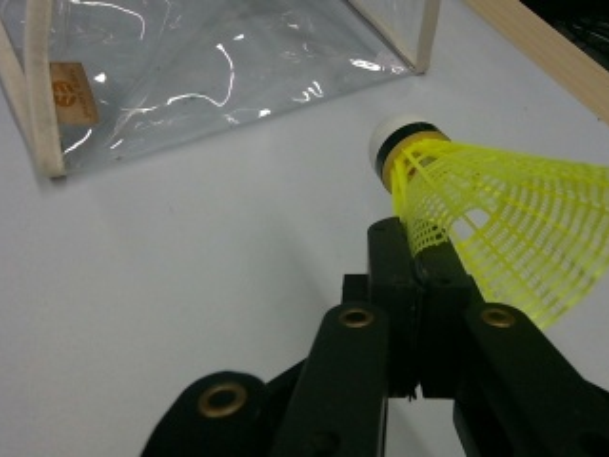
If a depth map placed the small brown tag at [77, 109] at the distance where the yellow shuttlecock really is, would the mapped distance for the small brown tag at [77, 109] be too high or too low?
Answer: Too low
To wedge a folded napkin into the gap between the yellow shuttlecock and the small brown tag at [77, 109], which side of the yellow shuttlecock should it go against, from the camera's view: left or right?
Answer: Left
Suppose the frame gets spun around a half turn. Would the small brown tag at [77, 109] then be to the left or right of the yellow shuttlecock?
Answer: Right
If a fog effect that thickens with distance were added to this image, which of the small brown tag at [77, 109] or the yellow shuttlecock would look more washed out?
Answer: The small brown tag
